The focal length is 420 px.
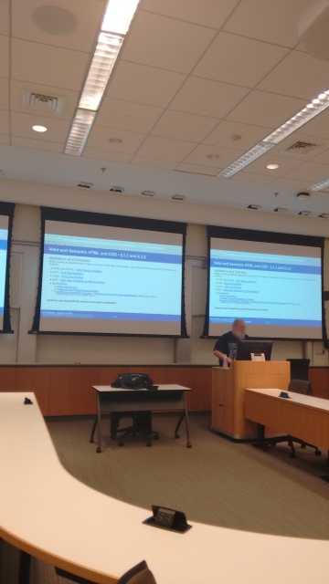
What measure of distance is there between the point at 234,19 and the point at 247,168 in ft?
8.75

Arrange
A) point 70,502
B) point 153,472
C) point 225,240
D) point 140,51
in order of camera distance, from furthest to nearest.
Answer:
point 225,240, point 153,472, point 140,51, point 70,502

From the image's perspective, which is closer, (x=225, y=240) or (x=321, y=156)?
(x=321, y=156)

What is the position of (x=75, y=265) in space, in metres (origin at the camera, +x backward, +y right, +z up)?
(-6.54, -1.38, 0.42)

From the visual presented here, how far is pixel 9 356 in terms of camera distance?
641cm

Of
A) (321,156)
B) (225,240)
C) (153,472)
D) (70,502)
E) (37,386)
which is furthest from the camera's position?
(225,240)

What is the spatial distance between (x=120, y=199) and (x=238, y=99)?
3.39 metres

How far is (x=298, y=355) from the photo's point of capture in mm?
8000

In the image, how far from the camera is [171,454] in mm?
4578

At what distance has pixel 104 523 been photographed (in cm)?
128

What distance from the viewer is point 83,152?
5.22m

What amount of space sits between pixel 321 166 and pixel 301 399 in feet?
9.85

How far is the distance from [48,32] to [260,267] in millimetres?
5390

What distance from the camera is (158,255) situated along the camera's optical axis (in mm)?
7023

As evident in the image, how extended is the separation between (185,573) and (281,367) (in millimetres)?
4419

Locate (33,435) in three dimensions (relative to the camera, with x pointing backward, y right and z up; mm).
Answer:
(-2365, -735, -806)

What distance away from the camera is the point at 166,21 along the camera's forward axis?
9.75ft

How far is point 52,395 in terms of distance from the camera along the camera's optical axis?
6.07 m

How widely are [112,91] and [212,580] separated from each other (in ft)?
12.6

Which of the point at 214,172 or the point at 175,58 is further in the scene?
the point at 214,172

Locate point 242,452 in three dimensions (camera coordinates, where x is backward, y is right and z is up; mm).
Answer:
(-4703, 870, -1786)

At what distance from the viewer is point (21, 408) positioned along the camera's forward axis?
10.5ft

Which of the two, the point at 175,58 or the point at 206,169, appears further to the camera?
the point at 206,169
